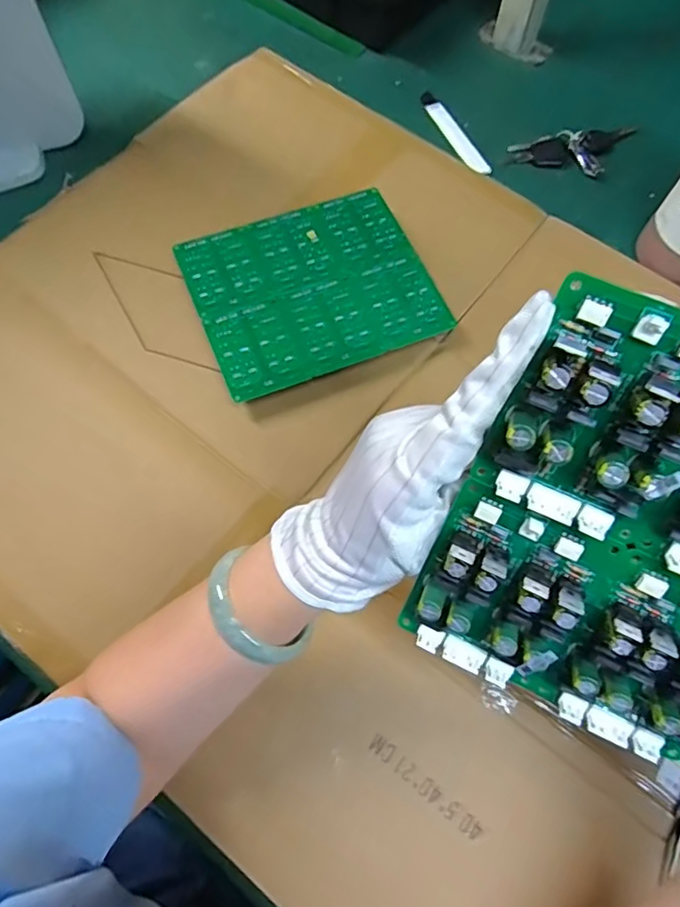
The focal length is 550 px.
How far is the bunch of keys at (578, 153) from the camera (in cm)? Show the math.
Edges: (505, 161), (637, 131)
Physical size across the view ≈ 15.3 cm
Size in pixels = √((637 - 505)² + (161 - 131)²) = 135 px
Distance from the camera = focal length × physical size / size in pixels = 550 × 15.3 / 135 = 62.3 cm
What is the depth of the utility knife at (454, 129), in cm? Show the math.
Edges: (423, 93), (485, 175)
Physical size across the view ≈ 11.8 cm
Size in pixels = √((485 - 423)² + (175 - 93)²) = 103 px
Distance from the camera = focal length × physical size / size in pixels = 550 × 11.8 / 103 = 63.0 cm
